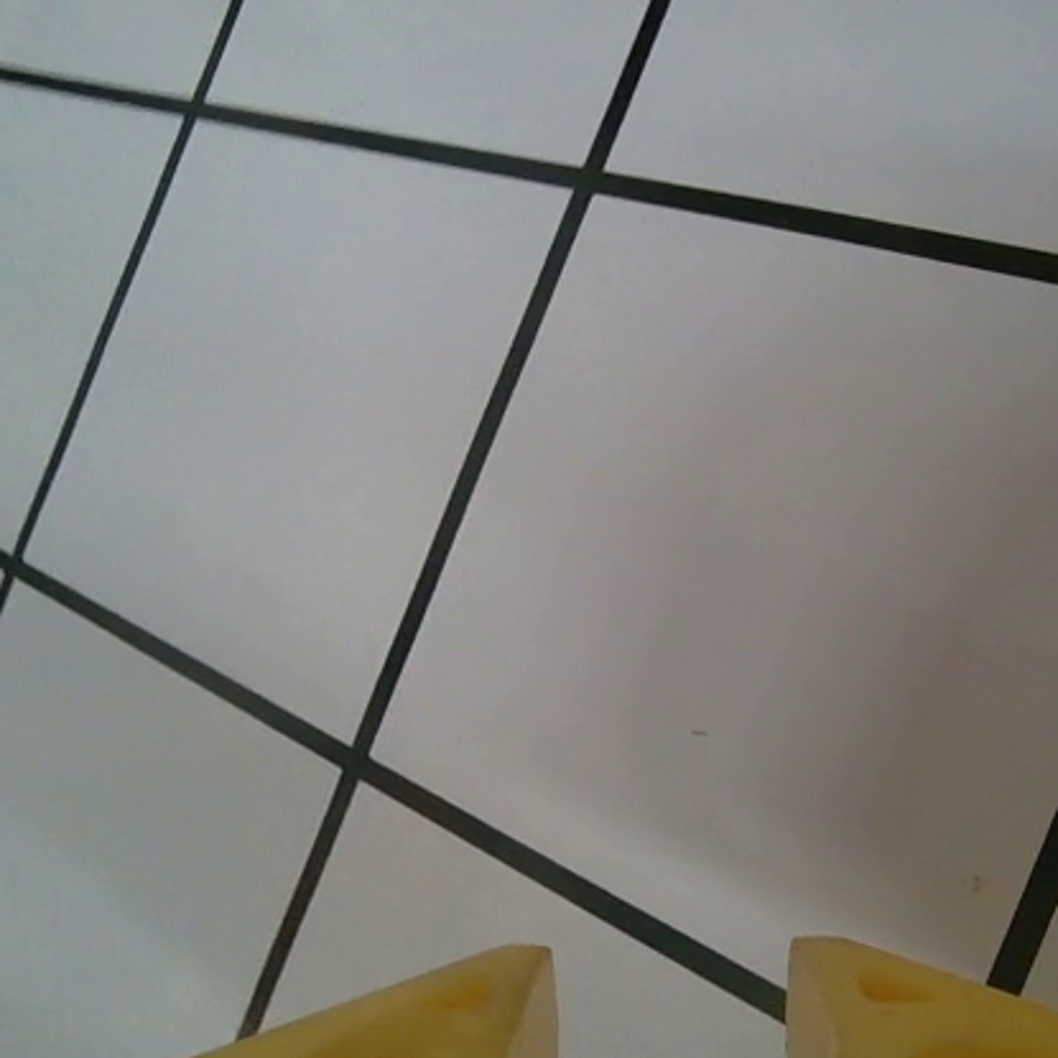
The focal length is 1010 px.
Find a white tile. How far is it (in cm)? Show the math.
Location: (307, 350)
Edge pixels: (188, 649), (384, 159)
Size in the image = sqrt((384 - 188)**2 + (649 - 159)**2) = 528 px
Real size ~ 9.5 cm
Distance from the camera = focal length * real size / size in the image = 1010 * 9.5 / 528 = 18.2 cm
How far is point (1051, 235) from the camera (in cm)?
12.9
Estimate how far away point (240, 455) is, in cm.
18.3
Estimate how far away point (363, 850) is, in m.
0.158
